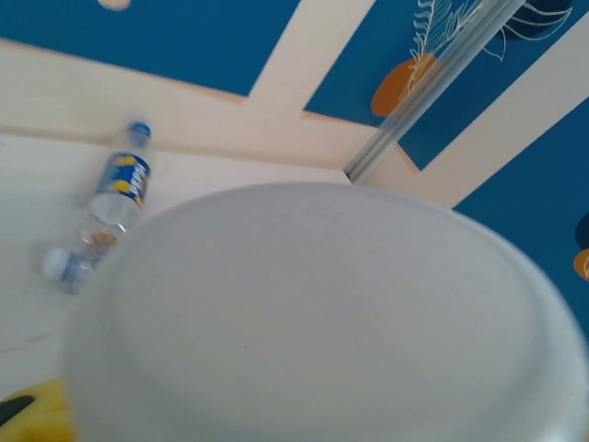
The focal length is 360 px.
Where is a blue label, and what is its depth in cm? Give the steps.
Location: (125, 177)
Opposite edges: (106, 170), (146, 184)
Size in the image = √((146 - 106)² + (184 - 170)²) = 42 px
True size ≈ 5.0 cm
Depth = focal length × true size / size in the image = 360 × 5.0 / 42 = 42.9 cm
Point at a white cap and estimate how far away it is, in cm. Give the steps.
Location: (58, 257)
Opposite edges: (50, 280), (60, 247)
Size in the image = √((60 - 50)² + (280 - 247)²) = 34 px
True size ≈ 3.3 cm
Depth = focal length × true size / size in the image = 360 × 3.3 / 34 = 34.9 cm
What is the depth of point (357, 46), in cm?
61.8
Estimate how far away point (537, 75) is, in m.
0.652
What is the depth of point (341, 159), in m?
0.885
